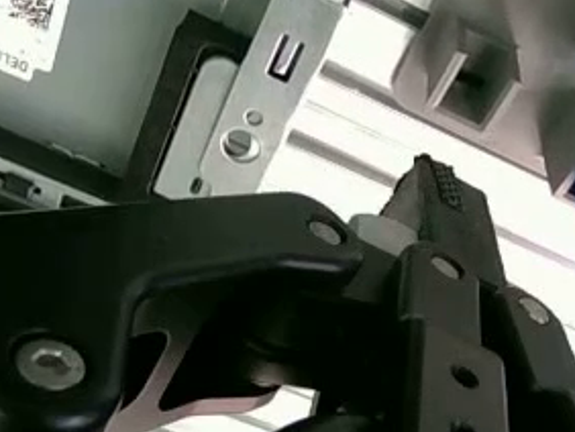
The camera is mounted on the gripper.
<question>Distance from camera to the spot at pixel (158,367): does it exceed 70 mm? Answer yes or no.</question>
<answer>Yes.</answer>
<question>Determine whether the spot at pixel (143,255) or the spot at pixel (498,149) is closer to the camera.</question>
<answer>spot at pixel (143,255)</answer>
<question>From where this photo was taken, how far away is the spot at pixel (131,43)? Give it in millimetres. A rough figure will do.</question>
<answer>209</answer>
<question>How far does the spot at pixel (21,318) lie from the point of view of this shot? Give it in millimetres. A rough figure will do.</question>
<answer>80</answer>
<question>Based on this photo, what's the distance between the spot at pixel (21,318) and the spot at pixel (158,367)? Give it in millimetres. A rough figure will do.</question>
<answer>27</answer>
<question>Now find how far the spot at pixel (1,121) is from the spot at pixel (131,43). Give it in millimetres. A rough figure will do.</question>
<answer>45</answer>
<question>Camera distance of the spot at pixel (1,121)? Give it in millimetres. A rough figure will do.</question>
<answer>227</answer>
